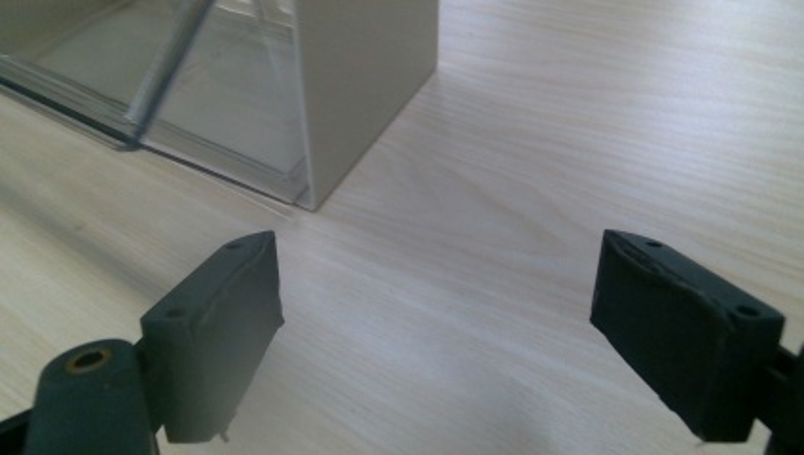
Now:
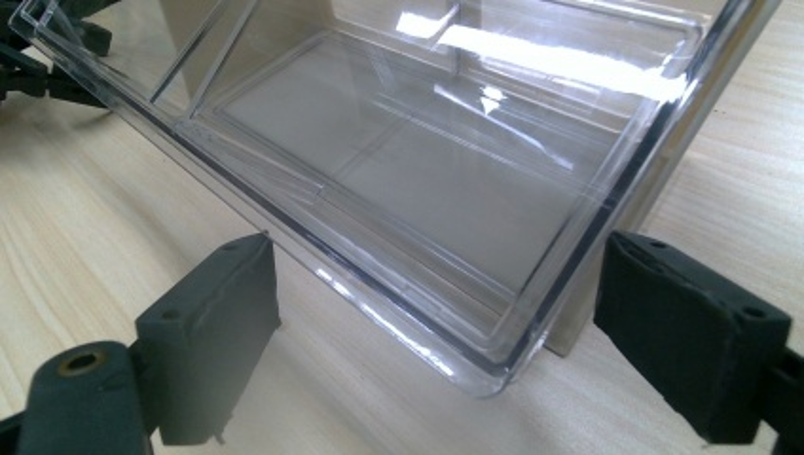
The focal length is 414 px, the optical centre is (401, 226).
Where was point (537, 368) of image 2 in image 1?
[294, 225]
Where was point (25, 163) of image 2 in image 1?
out of view
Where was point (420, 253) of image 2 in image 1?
[211, 157]
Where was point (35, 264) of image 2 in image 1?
out of view
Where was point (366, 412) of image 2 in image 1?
[150, 275]
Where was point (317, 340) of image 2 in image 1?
[113, 232]
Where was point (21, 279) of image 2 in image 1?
out of view
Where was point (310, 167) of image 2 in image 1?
[120, 103]
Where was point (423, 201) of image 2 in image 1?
[220, 119]
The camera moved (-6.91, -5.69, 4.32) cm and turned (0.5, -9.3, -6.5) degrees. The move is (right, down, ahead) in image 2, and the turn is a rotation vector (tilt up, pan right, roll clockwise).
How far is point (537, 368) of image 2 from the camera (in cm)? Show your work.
In image 1: (294, 225)
Lens distortion: small
Corrected for the turn = (294, 225) rotated by (-0.5, 9.3, 6.5) degrees = (364, 221)
Disparity in x = 364 - 537 = -173 px
Pixels from centre = 364 - 401 = -37 px
Depth = (focal length * move right - pixels from centre * move ahead) / disparity = (414 * (-6.91) - (-37) * 4.32) / (-173) = (-2860.74 - (-159.84)) / (-173) = -2700.9 / (-173) = 15.6 cm
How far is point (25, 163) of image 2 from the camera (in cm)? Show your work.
In image 1: out of view, so can't triangulate
Depth ≈ 27.3 cm
